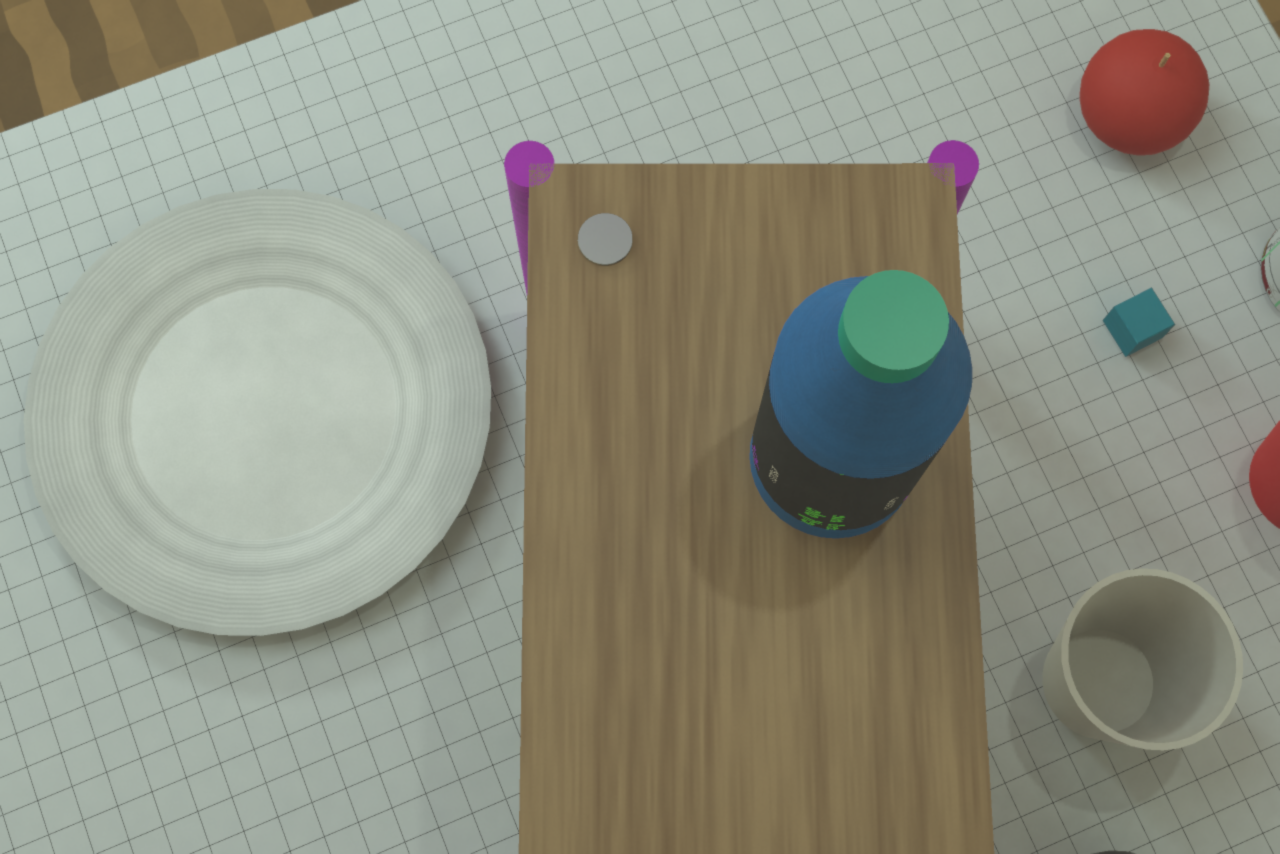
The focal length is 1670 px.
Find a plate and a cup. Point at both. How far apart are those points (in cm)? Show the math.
Plate: pixel (257, 412), depth ≈ 82.7 cm
Cup: pixel (1144, 662), depth ≈ 79.6 cm
Difference in the image plane ≈ 44.5 cm
Depth difference = 82.7 - 79.6 = 3.1 cm
Total distance = sqrt(difference in the image plane^2 + depth difference^2) = sqrt(44.5^2 + 3.1^2) = 44.6 cm
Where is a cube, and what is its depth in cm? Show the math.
Position in the image: (1138, 322)
Opposite edges: (1113, 337), (1163, 306)
Apparent size = sqrt((1163 - 1113)^2 + (337 - 306)^2) = 59 px
Physical size ≈ 2.8 cm
Distance from the camera = focal length * physical size / apparent size = 1670 * 2.8 / 59 = 79.3 cm
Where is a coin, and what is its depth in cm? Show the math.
Position in the image: (605, 239)
Opposite edges: (578, 239), (632, 239)
Apparent size = 632 - 578 = 54 px
Physical size ≈ 2.1 cm
Distance from the camera = focal length * physical size / apparent size = 1670 * 2.1 / 54 = 64.9 cm
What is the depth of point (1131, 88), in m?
0.821
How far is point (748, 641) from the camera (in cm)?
60.7
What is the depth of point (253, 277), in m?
0.844
